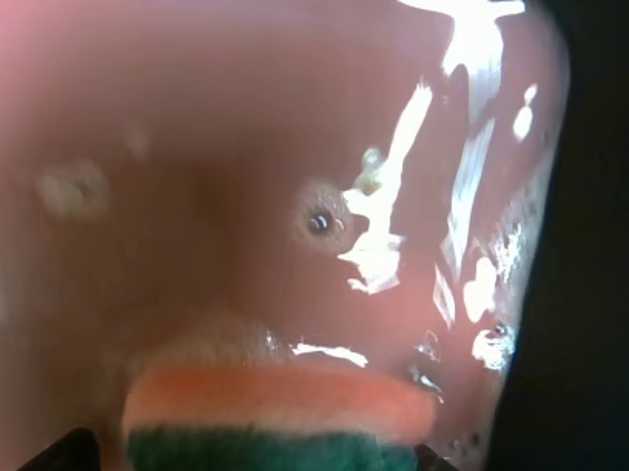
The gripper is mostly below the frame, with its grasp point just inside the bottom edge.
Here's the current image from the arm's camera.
Query: I'd like the distance from the camera to the sponge at (x=279, y=404).
Result: 7.6 cm.
Query: Distance and direction, both horizontal and vertical, from the gripper's aim to the sponge at (x=279, y=404)?
Result: 0.7 cm to the right, 2.2 cm up.
